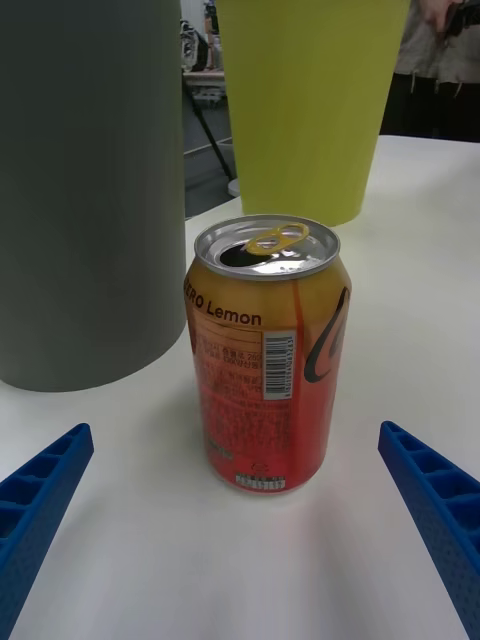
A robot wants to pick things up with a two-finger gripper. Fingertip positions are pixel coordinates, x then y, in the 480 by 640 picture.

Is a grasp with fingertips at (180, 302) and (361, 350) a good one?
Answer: Yes

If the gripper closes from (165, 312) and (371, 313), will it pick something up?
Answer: Yes

